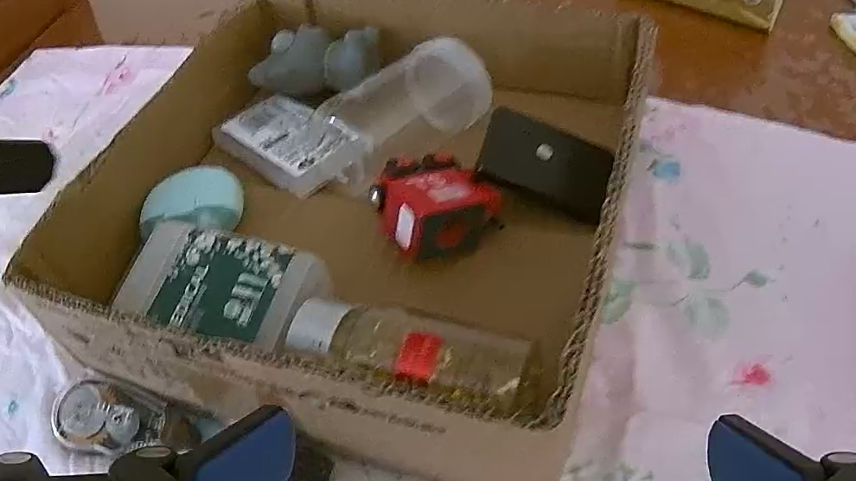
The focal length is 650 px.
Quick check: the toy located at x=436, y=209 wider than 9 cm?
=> No
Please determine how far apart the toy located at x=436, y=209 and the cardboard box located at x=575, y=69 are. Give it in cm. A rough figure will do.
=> 15 cm
